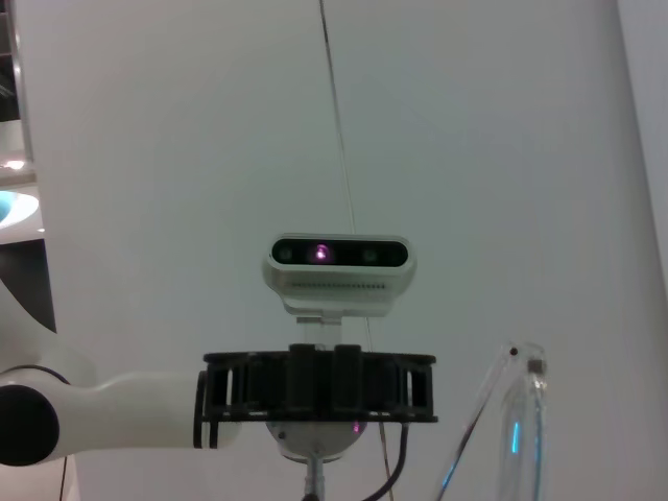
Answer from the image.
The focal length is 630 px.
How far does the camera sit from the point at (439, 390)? about 81.4 cm
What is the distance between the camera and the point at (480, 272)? about 81.5 cm
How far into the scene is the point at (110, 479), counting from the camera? about 79.8 cm
